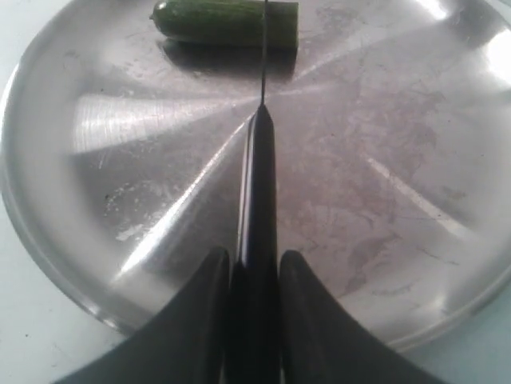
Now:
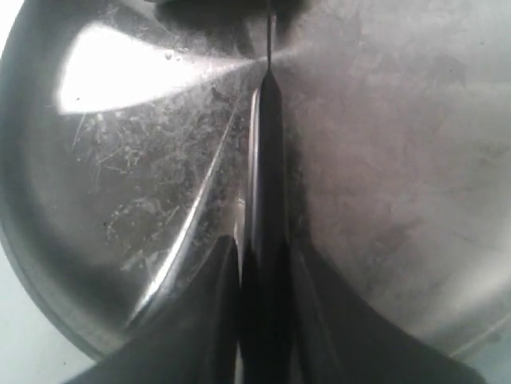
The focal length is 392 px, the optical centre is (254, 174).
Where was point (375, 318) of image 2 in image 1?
on the gripper
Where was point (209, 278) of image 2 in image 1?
on the gripper
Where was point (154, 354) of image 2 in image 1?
on the gripper
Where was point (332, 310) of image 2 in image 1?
on the gripper
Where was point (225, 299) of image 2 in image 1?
on the gripper
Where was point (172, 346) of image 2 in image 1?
on the gripper
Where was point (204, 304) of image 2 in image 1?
on the gripper
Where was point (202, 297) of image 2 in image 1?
on the gripper
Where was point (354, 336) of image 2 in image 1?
on the gripper
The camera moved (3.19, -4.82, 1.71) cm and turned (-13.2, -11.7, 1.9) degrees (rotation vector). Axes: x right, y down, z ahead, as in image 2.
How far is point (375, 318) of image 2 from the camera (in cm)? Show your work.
Match in image 1: it moves with the camera, so can't triangulate
Estimated depth ≈ 7.5 cm
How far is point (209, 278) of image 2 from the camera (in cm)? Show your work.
Match in image 1: it moves with the camera, so can't triangulate
Estimated depth ≈ 9.4 cm
